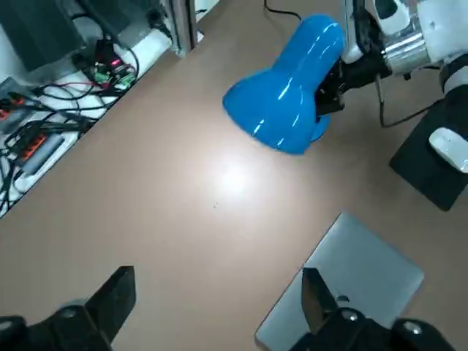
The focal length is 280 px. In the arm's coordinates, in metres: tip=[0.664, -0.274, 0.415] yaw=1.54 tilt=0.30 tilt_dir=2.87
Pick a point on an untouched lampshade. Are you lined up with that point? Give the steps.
Untouched lampshade: pixel (281, 99)
Where the gripper would land: (219, 240)
Gap right in the picture ≈ 0.061 m
Gap up in the picture ≈ 0.150 m
Picture right, in the arm's axes = (cos(yaw), sin(yaw)) = (cos(1.54), sin(1.54)) = (0.031, 1.000)
Picture up, in the arm's axes = (-sin(yaw), cos(yaw)) = (-1.000, 0.031)
Move = gap right · picture right + gap up · picture up = 0.061 · (0.031, 1.000) + 0.150 · (-1.000, 0.031) = (-0.148, 0.066) m
Goal = tip + move = (0.664, -0.274) + (-0.148, 0.066) = (0.516, -0.208) m
Distance to move = √((-0.148)² + 0.066²) = 0.162 m
Lined up (within 0.02 m)? 0.162 ≥ 0.02, so no
